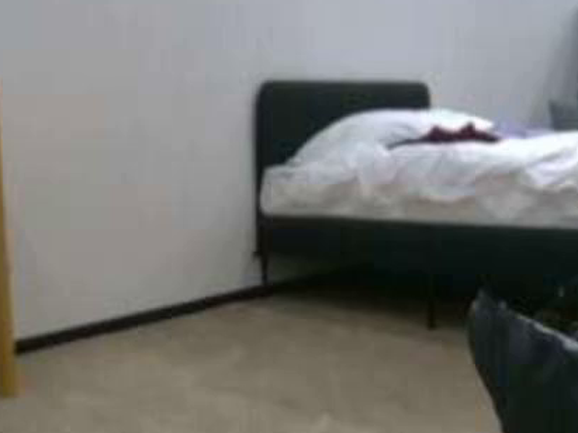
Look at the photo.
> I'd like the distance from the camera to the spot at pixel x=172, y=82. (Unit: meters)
3.123 meters
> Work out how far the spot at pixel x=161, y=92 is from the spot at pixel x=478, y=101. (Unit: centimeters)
252.6 centimeters
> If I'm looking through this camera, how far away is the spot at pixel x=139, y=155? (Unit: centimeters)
299.6 centimeters
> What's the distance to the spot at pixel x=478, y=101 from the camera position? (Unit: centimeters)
489.3 centimeters
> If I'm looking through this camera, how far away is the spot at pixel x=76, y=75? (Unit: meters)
2.767 meters
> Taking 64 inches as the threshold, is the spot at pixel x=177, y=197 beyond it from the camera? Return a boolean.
true
